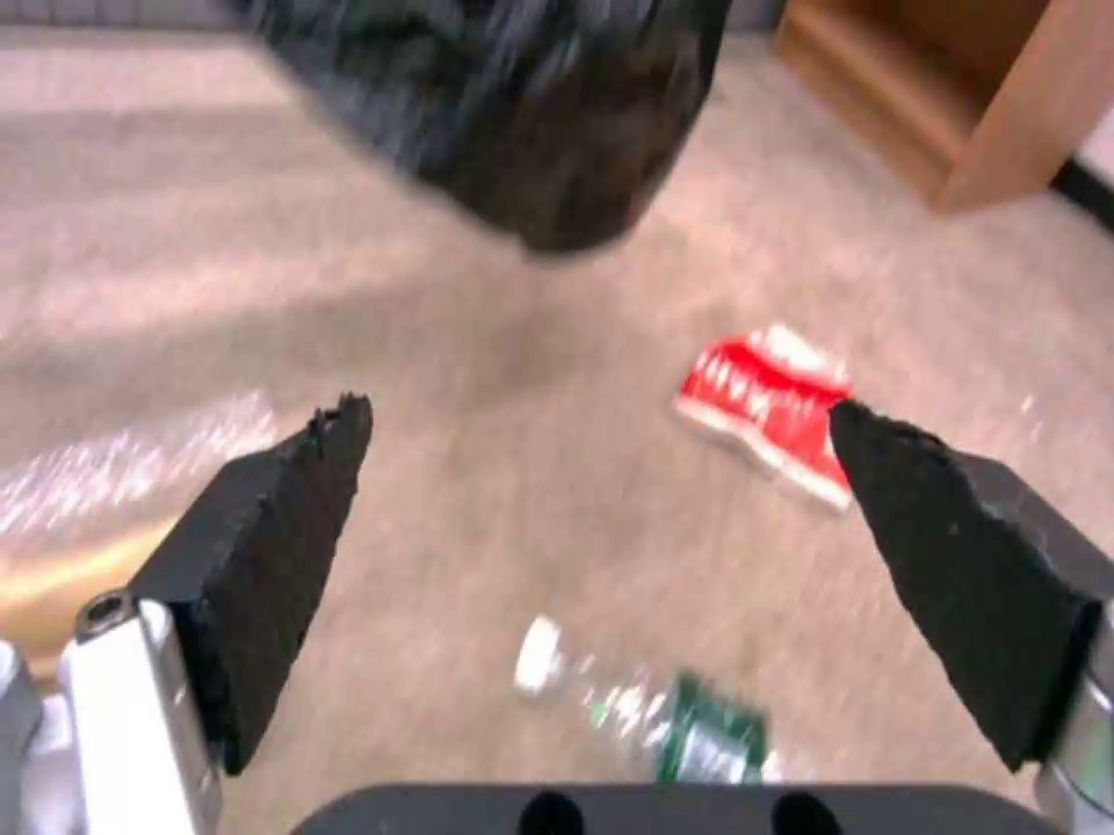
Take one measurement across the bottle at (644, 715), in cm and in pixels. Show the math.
Physical size ≈ 15.1 cm
Opposite edges: (516, 666), (765, 761)
Size in the image = √((765 - 516)² + (761 - 666)²) = 267 px
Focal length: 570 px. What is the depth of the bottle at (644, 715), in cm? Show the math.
Distance from the camera = focal length · physical size / size in the image = 570 · 15.1 / 267 = 32.2 cm
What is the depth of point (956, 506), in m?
0.092
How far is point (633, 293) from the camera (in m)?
0.611
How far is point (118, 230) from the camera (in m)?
0.521
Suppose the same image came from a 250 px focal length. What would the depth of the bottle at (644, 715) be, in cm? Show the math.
Distance from the camera = focal length · physical size / size in the image = 250 · 15.1 / 267 = 14.1 cm
